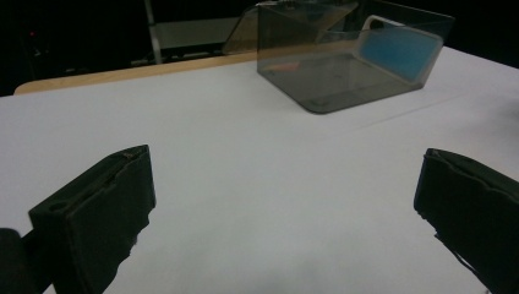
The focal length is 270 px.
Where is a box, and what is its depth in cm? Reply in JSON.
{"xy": [348, 52], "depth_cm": 28.9}
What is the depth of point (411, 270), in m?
0.176
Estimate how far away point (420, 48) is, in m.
0.347
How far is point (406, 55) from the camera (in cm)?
34.3
